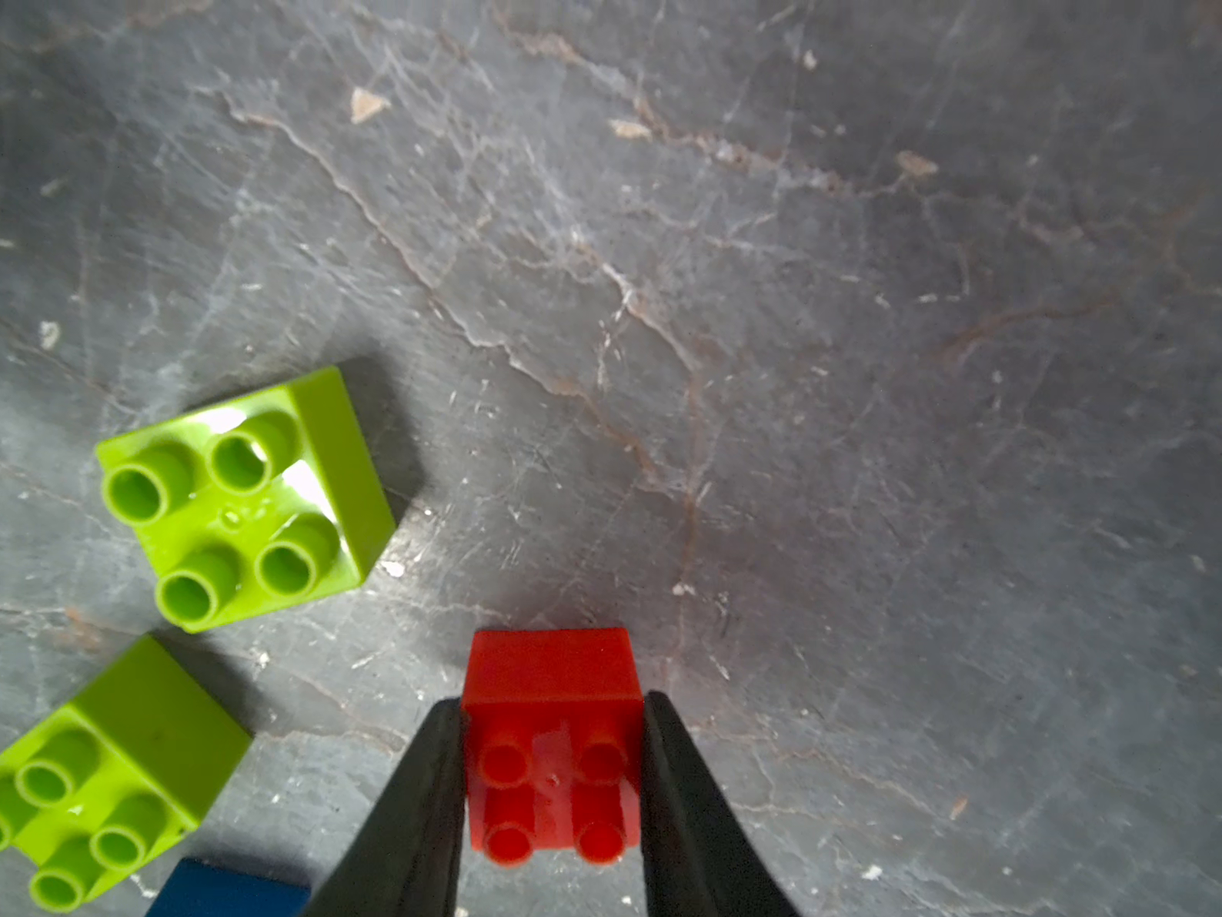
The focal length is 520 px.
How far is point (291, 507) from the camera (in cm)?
7.9
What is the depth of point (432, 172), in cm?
8.5
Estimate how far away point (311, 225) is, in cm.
8.7
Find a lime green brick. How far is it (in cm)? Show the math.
Pixel: (108, 781)
Opposite edges: (47, 717), (158, 854)
Size in the image = √((158 - 47)² + (854 - 717)²) = 176 px
True size ≈ 3.0 cm
Depth = focal length · true size / size in the image = 520 · 3.0 / 176 = 8.9 cm
